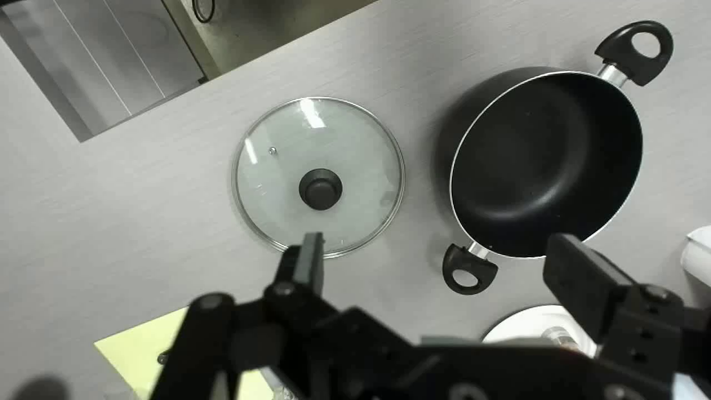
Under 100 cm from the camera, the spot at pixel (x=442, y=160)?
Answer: yes
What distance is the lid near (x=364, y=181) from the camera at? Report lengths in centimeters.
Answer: 60.3 cm
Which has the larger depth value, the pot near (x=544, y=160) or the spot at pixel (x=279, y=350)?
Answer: the pot near (x=544, y=160)
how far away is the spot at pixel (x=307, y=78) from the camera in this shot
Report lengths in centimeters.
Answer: 54.0 cm
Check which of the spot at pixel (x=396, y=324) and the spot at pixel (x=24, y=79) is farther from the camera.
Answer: the spot at pixel (x=396, y=324)
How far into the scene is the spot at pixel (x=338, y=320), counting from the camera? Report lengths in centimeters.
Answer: 9.6 cm
